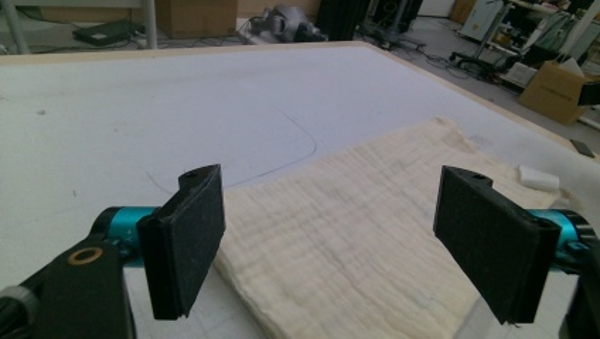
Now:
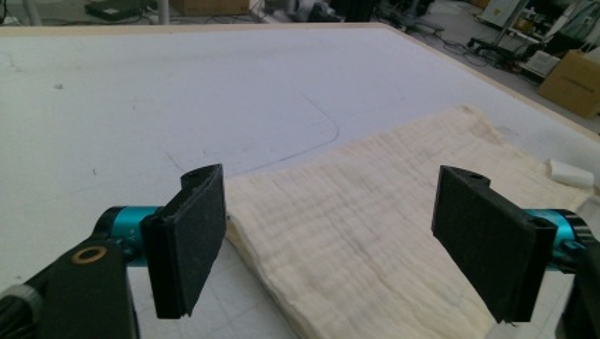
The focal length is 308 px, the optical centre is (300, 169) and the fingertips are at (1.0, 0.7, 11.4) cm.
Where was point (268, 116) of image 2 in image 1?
[247, 134]
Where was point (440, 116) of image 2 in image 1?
[415, 128]
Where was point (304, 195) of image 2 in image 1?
[279, 208]
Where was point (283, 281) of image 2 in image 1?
[257, 291]
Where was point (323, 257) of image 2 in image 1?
[297, 267]
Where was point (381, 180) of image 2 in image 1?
[355, 191]
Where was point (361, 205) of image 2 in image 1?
[335, 216]
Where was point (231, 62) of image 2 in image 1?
[213, 84]
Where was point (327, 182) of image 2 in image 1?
[302, 195]
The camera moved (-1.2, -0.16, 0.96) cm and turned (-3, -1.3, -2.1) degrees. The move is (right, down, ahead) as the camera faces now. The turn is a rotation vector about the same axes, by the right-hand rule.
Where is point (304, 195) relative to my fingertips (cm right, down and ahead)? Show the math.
In image 1: (279, 208)
Lens distortion: small
Without the rotation = (279, 208) rotated by (3, 1.3, 2.1) degrees = (285, 191)
Parallax in x = 285 - 304 = -19 px
Pixels from centre = 285 - 300 = -15 px
Depth = (focal length * move right - pixels from centre * move ahead) / parallax = (308 * (-1.2) - (-15) * 0.96) / (-19) = (-369.6 - (-14.4)) / (-19) = -355.2 / (-19) = 18.7 cm
Right of the camera = (x - centre x) * depth / focal length = (304 - 300) * 18.7 / 308 = 0.2 cm
Down from the camera = (y - centre y) * depth / focal length = (195 - 169) * 18.7 / 308 = 1.6 cm
Offset = (right, down, depth) - fingertips = (0.2, 1.6, 18.7) - (1.0, 0.7, 11.4) = (-0.8, 0.9, 7.3) cm
Between the fingers? no
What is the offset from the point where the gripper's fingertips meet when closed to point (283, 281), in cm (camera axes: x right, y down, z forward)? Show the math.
In image 1: (257, 291)
Lens distortion: small
Without the rotation = (257, 291) rotated by (3, 1.3, 2.1) degrees = (261, 271)
Parallax in x = 261 - 283 = -22 px
Pixels from centre = 261 - 300 = -39 px
Depth = (focal length * move right - pixels from centre * move ahead) / parallax = (308 * (-1.2) - (-39) * 0.96) / (-22) = (-369.6 - (-37.44)) / (-22) = -332.16 / (-22) = 15.1 cm
Right of the camera = (x - centre x) * depth / focal length = (283 - 300) * 15.1 / 308 = -0.8 cm
Down from the camera = (y - centre y) * depth / focal length = (281 - 169) * 15.1 / 308 = 5.5 cm
Offset = (right, down, depth) - fingertips = (-0.8, 5.5, 15.1) - (1.0, 0.7, 11.4) = (-1.8, 4.8, 3.7) cm
Between the fingers? no
